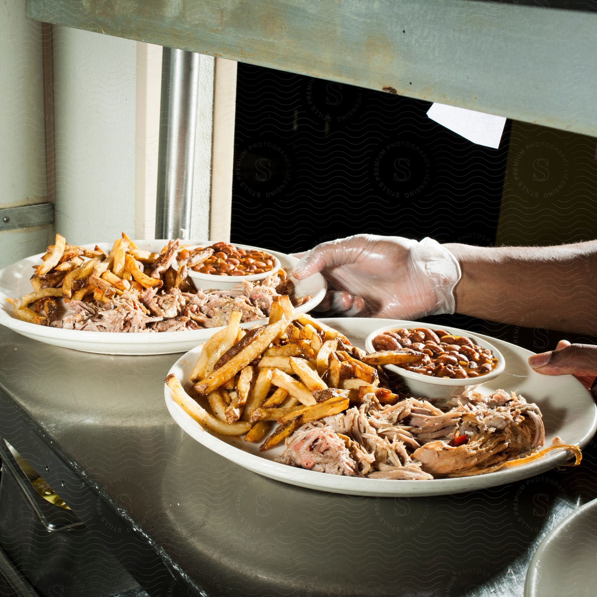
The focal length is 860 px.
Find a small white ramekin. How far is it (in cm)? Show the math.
Pixel: (432, 382)
Endpoints: (366, 349), (498, 375)
Span in pixels = √((498 − 366)² + (375 − 349)²) = 135 px
Physical span ≈ 9.1 cm
Distance = focal length × physical span / span in pixels = 860 × 9.1 / 135 = 58.0 cm
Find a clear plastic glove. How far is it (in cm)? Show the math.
Pixel: (384, 276)
Endpoints: (295, 267), (456, 283)
Span in pixels = √((456 − 295)² + (283 − 267)²) = 162 px
Physical span ≈ 15.8 cm
Distance = focal length × physical span / span in pixels = 860 × 15.8 / 162 = 83.9 cm
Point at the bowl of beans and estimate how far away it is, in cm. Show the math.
Pixel: (434, 358)
Endpoints: (365, 344), (502, 369)
Span in pixels = √((502 − 365)² + (369 − 344)²) = 139 px
Physical span ≈ 9.8 cm
Distance = focal length × physical span / span in pixels = 860 × 9.8 / 139 = 60.6 cm
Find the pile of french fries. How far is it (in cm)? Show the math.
Pixel: (274, 376)
Endpoints: (170, 390), (380, 369)
Span in pixels = √((380 − 170)² + (390 − 369)²) = 211 px
Physical span ≈ 13.7 cm
Distance = focal length × physical span / span in pixels = 860 × 13.7 / 211 = 55.8 cm
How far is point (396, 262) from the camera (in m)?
0.832
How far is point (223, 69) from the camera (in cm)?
110.6
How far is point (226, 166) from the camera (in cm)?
114.3
